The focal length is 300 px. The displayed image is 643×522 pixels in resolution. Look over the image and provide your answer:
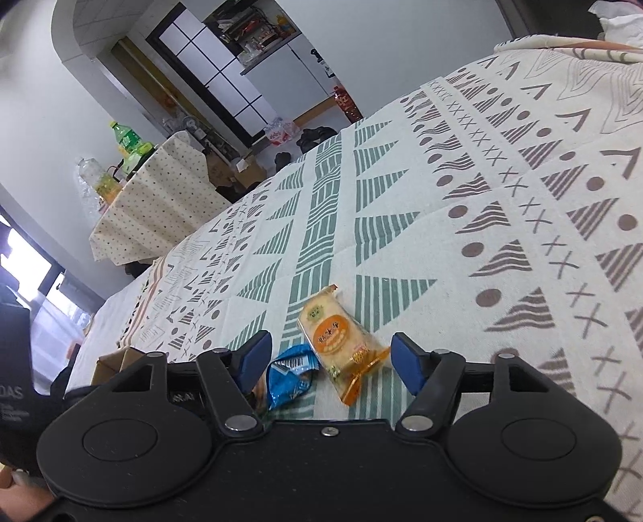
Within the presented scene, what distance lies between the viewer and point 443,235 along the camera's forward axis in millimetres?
235

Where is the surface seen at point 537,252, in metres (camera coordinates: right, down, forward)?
(0.142, -0.008, 0.170)

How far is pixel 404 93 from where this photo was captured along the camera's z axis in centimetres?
128.7

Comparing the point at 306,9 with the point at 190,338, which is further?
the point at 306,9

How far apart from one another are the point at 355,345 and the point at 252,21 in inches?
123.89

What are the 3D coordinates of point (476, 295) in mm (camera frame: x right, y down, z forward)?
(98, 21, 184)

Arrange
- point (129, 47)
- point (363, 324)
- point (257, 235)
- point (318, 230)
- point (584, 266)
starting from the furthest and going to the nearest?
point (129, 47), point (257, 235), point (318, 230), point (363, 324), point (584, 266)

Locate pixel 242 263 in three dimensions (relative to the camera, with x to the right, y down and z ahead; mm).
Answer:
(-131, -1, 436)

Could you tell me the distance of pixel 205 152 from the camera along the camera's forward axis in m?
2.827

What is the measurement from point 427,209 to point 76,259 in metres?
1.901

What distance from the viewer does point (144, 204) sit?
83.1cm

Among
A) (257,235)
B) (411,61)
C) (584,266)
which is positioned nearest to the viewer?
(584,266)

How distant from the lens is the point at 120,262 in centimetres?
87.5

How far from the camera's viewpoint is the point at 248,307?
1.133 feet

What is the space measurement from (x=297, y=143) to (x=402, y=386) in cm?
217.8

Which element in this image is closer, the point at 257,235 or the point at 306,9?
the point at 257,235

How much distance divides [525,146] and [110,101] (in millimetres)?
2103

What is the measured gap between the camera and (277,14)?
2.105 meters

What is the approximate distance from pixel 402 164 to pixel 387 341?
0.224 meters

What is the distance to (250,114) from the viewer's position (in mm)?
2958

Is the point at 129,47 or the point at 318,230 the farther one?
the point at 129,47

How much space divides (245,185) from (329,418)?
2038 millimetres

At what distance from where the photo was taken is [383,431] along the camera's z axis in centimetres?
5.4
